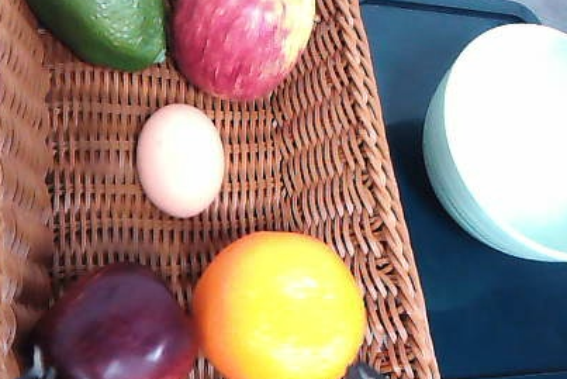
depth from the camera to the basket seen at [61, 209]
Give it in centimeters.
31.7
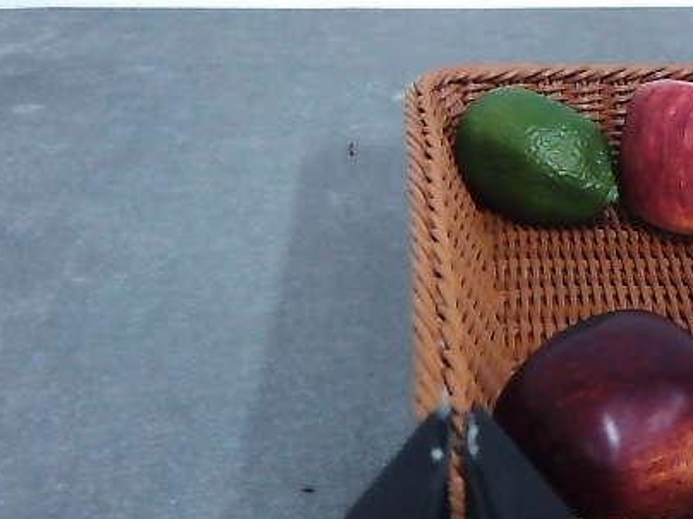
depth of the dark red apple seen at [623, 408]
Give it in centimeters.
19.8
